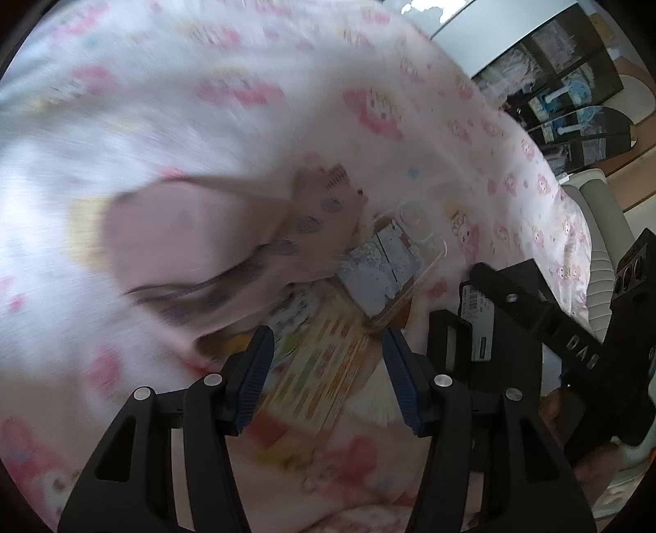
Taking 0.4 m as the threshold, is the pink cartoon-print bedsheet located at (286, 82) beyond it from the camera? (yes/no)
no
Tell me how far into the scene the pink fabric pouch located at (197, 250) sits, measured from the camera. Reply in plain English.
The camera is 0.128 m from the pink fabric pouch located at (197, 250).
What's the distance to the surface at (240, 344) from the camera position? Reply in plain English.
Roughly 0.136 m.
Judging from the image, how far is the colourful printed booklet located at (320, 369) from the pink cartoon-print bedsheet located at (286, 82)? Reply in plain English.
The distance is about 0.260 m.
